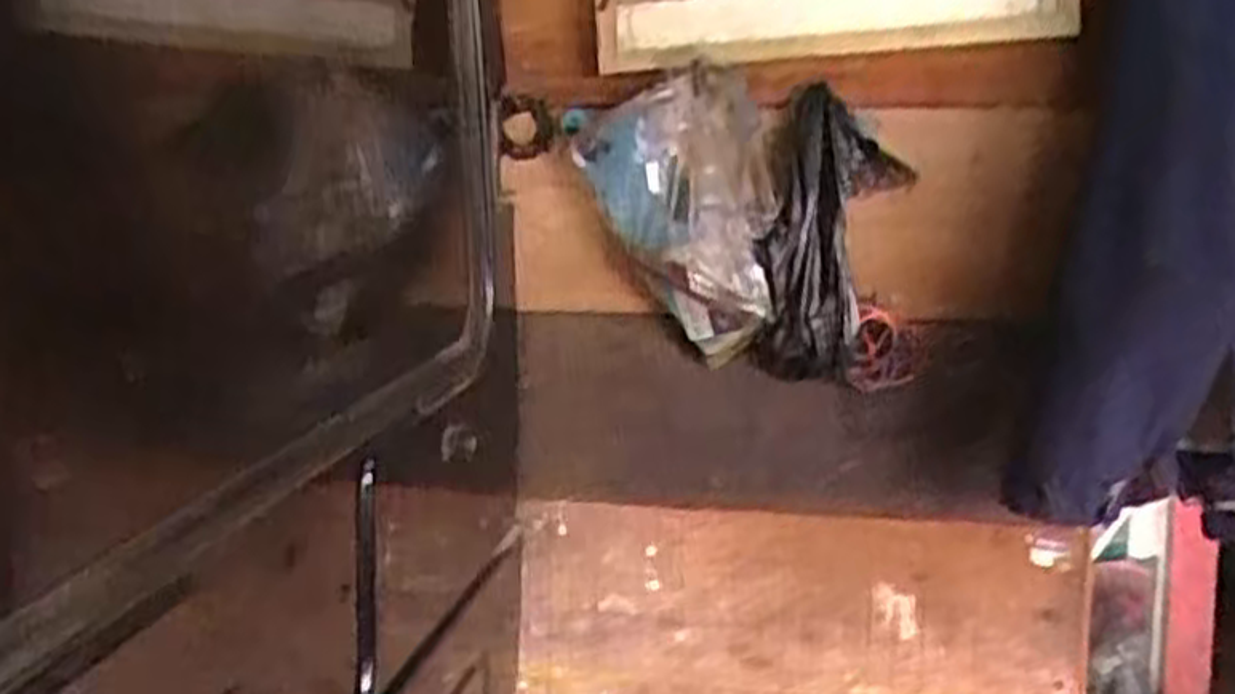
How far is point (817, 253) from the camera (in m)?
1.022
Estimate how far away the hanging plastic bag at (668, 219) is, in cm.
105.6
